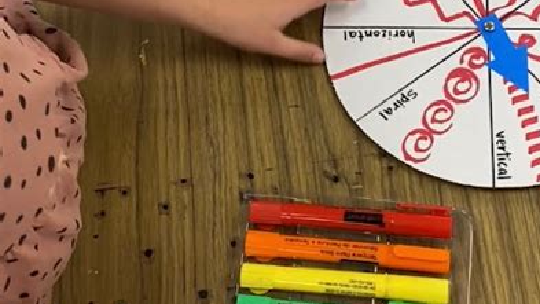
1. In the real world, how long is the yellow marker at pixel x=344, y=282?
It's 13.0 centimetres long.
2. What size is the red marker at pixel x=357, y=218 along its longest edge?
Estimated 13.0 centimetres.
3. What size is the orange marker at pixel x=346, y=252 along its longest edge?
I make the orange marker at pixel x=346, y=252 about 13.0 centimetres.
